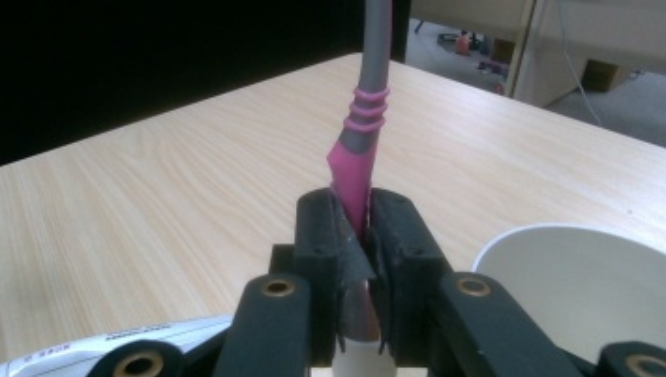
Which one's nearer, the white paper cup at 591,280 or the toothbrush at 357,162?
The toothbrush.
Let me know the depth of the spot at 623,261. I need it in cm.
14.0 cm.
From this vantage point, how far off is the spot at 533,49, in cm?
154.8 cm.
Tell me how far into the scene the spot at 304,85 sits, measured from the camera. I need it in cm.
49.4 cm.
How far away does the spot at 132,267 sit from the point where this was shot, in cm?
26.0 cm.
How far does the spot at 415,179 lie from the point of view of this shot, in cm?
33.5 cm.
